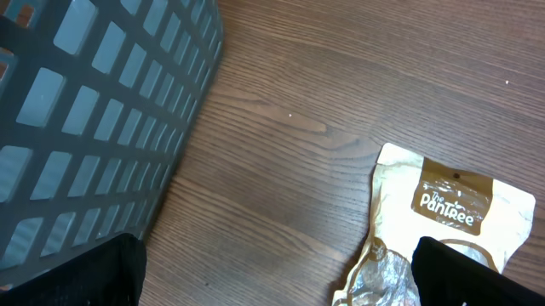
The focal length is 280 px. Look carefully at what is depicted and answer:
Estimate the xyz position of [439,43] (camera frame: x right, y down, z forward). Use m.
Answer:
(0.191, -0.127, 0.315)

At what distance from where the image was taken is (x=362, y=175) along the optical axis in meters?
0.306

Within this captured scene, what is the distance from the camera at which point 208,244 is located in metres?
0.316

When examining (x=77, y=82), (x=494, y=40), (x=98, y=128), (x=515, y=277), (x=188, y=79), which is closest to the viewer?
(x=77, y=82)

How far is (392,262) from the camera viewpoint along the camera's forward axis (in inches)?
10.46

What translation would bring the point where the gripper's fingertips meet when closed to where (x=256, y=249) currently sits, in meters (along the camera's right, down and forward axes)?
(-0.018, 0.074, 0.214)

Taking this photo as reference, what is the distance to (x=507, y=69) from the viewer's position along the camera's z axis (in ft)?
0.994

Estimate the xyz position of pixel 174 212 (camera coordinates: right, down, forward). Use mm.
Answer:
(-116, 70, 324)

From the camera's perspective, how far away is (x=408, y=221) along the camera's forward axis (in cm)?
27.3

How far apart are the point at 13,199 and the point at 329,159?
262 mm

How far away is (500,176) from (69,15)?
381 mm

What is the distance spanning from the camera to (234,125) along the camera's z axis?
1.079ft

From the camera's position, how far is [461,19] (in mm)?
315

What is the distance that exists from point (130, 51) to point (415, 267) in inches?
7.15

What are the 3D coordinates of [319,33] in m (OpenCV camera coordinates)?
(0.056, -0.145, 0.332)

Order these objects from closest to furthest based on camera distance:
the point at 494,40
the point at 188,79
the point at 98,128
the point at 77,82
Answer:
the point at 77,82
the point at 98,128
the point at 188,79
the point at 494,40

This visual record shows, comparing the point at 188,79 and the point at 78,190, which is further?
the point at 188,79

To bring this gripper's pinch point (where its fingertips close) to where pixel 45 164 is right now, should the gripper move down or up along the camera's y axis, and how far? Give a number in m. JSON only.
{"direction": "up", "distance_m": 0.028}

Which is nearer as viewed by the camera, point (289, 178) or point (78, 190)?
point (78, 190)

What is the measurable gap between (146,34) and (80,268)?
0.149 m

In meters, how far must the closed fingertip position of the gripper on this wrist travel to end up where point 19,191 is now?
0.121

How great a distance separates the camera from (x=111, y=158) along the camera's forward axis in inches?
7.20

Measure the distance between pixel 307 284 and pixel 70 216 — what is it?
0.233 m

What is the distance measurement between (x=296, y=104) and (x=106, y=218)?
220 mm

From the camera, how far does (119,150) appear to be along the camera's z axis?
0.617 ft

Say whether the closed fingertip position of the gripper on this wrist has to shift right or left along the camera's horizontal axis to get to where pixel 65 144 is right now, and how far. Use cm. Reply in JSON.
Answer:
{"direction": "left", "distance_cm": 10.6}
